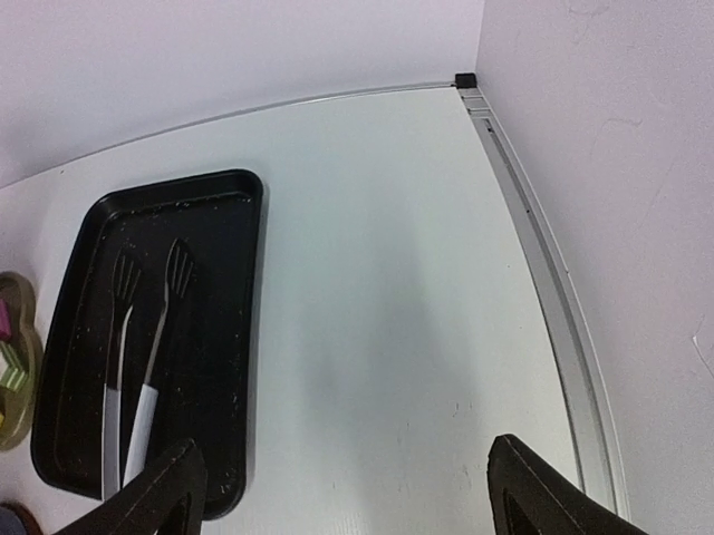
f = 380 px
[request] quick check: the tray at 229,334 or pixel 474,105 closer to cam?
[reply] The tray at 229,334 is the nearer one.
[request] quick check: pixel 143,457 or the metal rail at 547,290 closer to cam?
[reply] Pixel 143,457 is the nearer one.
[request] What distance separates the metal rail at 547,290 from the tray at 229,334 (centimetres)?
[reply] 29.4 centimetres
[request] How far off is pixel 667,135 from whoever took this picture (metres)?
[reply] Pixel 667,135 sits about 0.176 metres away.
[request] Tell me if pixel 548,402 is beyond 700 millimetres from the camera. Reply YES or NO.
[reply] NO.
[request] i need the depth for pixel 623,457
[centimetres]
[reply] Close to 24.4 centimetres.
